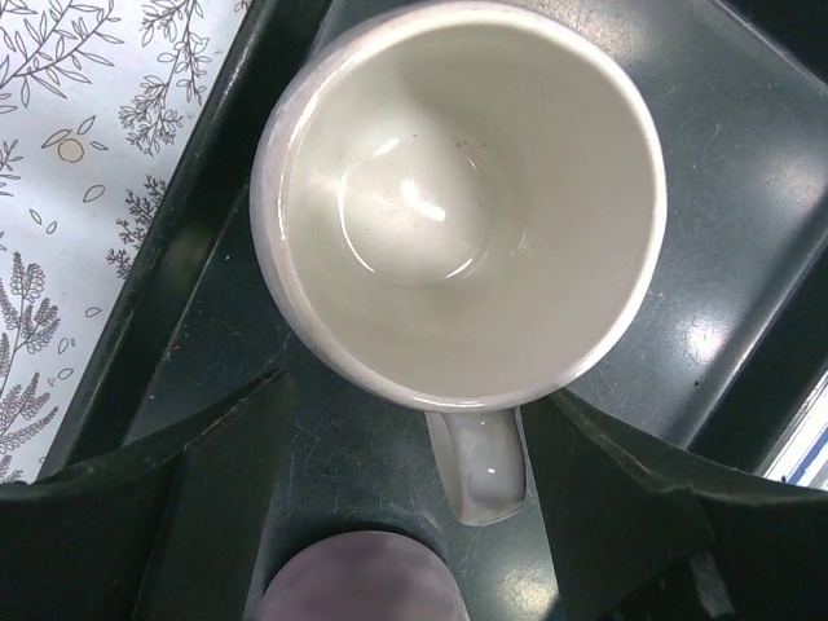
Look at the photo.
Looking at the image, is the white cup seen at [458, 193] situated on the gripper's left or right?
To center on the white cup seen at [458, 193], the arm must translate right.
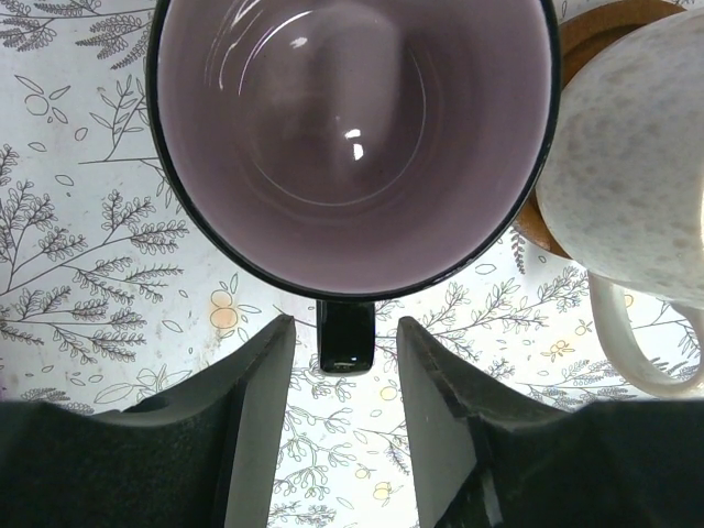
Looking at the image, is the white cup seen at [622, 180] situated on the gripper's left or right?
To center on the white cup seen at [622, 180], the arm must translate right.
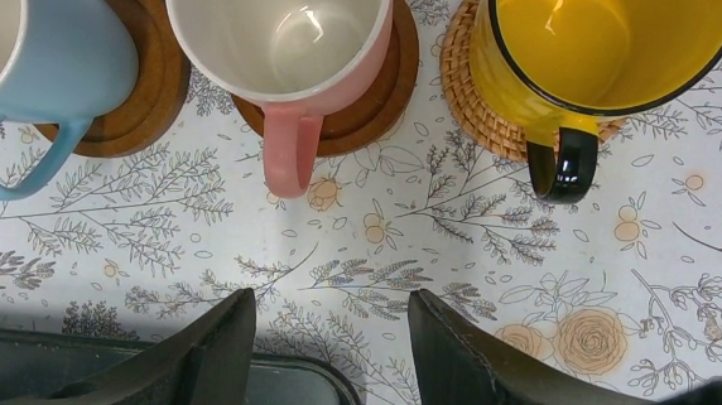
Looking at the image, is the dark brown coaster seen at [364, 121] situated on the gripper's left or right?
To center on the dark brown coaster seen at [364, 121], the arm must translate right.
